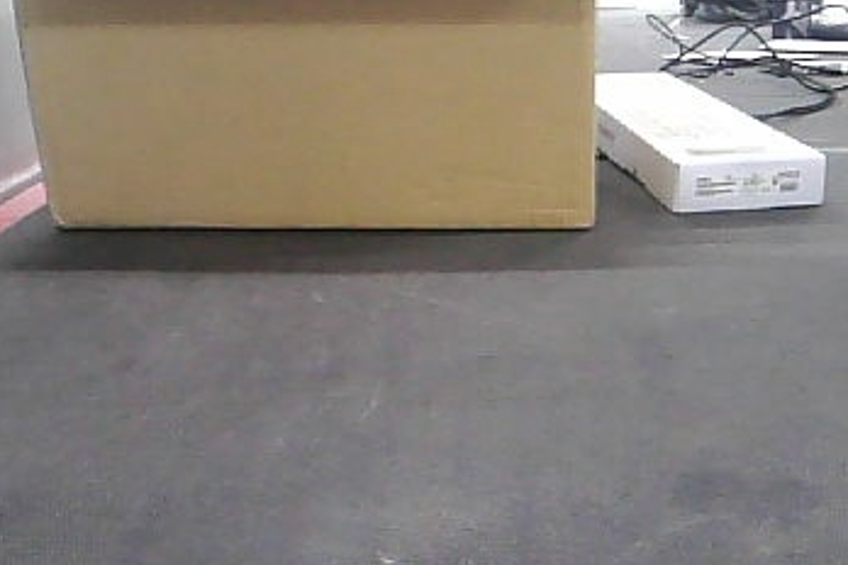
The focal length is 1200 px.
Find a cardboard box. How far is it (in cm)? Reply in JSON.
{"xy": [274, 71], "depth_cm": 94.5}
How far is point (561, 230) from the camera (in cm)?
100.8
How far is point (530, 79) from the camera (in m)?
0.953
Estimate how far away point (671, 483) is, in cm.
56.2
